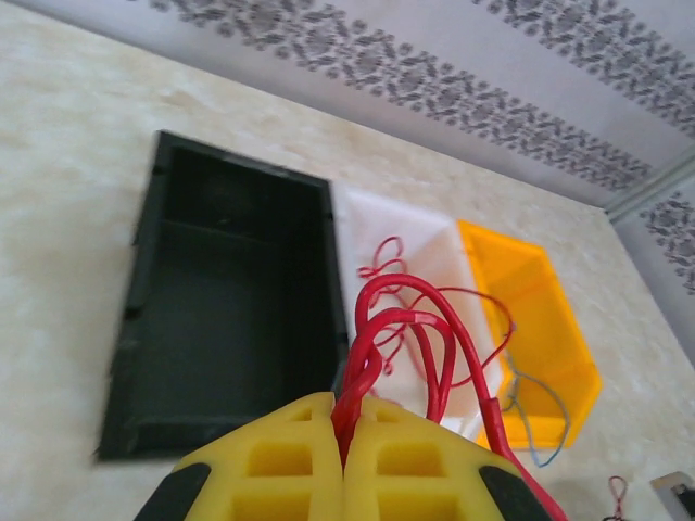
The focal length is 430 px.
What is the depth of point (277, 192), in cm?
30.3
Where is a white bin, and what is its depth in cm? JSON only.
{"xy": [367, 217], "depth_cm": 33.7}
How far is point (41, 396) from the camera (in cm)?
22.6
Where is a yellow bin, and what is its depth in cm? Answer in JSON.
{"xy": [513, 270], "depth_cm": 43.5}
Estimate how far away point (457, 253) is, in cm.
34.6
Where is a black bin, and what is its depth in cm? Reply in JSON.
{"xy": [232, 325], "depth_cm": 29.9}
